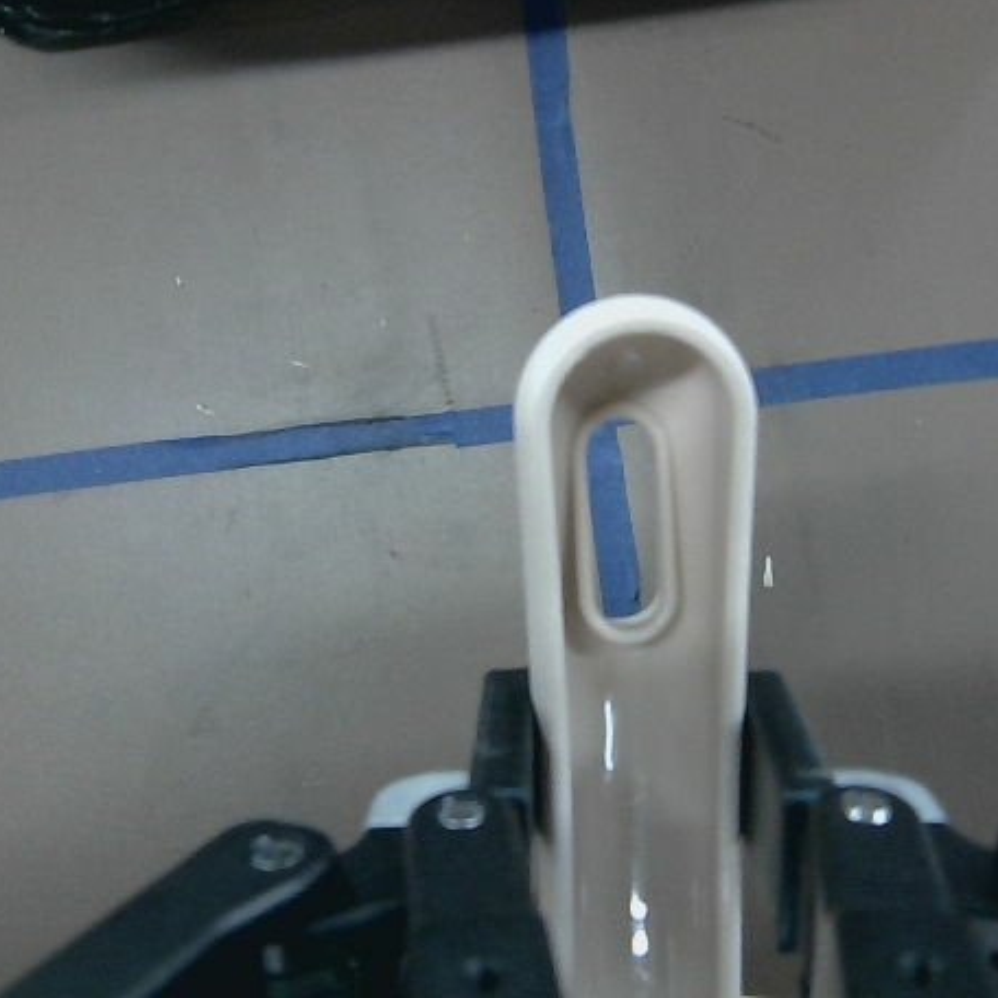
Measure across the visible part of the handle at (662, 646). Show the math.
Physical span ~ 3.2 cm
Edge pixels: (530, 646), (745, 646)
Span in the image = 745 - 530 = 215 px
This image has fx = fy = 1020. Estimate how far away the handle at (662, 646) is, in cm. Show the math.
Distance from the camera = focal length * physical span / span in the image = 1020 * 3.2 / 215 = 15.2 cm
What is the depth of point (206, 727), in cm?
27.0
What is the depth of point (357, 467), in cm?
27.2
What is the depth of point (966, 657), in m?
0.260
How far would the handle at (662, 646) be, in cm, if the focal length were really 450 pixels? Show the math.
Distance from the camera = focal length * physical span / span in the image = 450 * 3.2 / 215 = 6.7 cm
